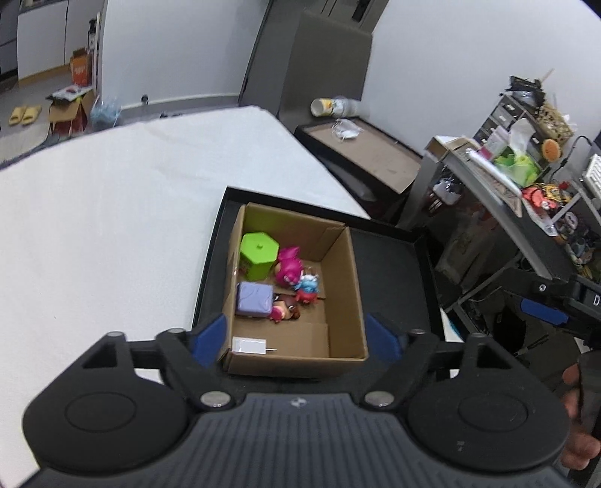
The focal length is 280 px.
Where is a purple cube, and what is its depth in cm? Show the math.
Location: (255, 297)
Endpoints: (253, 317), (256, 283)
Size in pixels = √((256 − 253)² + (317 − 283)²) = 34 px
Actual size ≈ 4.2 cm
Distance = focal length × actual size ÷ size in pixels = 280 × 4.2 ÷ 34 = 34.6 cm
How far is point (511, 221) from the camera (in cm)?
37.9
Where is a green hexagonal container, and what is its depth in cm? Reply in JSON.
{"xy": [259, 249], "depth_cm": 36.5}
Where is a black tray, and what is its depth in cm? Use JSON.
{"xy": [397, 288], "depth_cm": 48.1}
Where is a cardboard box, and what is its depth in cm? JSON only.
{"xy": [322, 344], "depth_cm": 36.3}
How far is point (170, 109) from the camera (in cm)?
133.9
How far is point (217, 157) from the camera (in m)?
0.544
